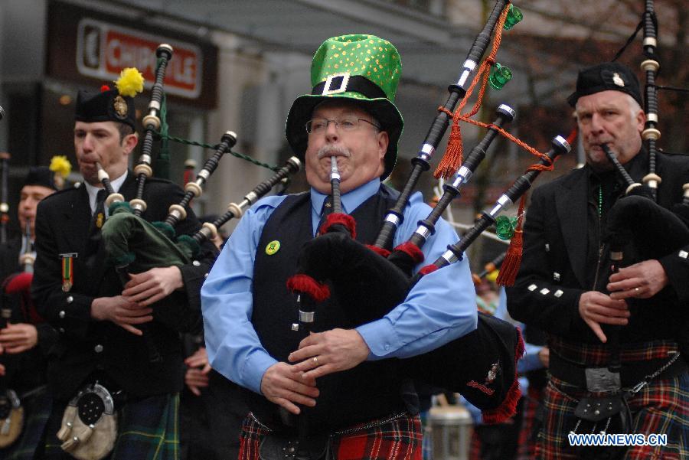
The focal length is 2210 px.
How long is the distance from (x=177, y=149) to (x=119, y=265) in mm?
12224

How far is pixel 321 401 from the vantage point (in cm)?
648

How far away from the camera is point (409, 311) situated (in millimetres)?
6219

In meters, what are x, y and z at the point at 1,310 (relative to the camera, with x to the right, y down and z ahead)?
(-1.83, 0.43, 11.73)

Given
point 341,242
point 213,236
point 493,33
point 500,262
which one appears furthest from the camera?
point 500,262

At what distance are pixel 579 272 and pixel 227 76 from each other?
53.2ft

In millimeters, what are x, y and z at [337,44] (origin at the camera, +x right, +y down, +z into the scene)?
(-21, -613, 7270)

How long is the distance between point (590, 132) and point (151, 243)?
1.96m

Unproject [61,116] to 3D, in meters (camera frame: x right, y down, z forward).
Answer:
(-2.63, -1.05, 20.52)

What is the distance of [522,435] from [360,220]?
6.42 meters

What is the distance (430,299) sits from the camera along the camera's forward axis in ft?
20.5

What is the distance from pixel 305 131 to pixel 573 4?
23386mm

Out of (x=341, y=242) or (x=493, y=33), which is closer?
(x=341, y=242)

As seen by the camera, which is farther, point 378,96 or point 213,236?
point 213,236

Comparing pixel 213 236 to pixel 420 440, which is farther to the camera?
pixel 213 236

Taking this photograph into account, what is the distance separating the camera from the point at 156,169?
10312 millimetres

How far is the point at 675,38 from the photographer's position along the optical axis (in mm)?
27844

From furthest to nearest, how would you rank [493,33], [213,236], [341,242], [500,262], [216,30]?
[216,30] > [500,262] > [213,236] > [493,33] > [341,242]

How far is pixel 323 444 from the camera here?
6547mm

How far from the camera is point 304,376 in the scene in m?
6.16

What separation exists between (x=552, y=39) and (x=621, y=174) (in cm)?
2137

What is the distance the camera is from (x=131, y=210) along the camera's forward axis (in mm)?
8797

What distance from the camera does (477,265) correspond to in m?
22.3
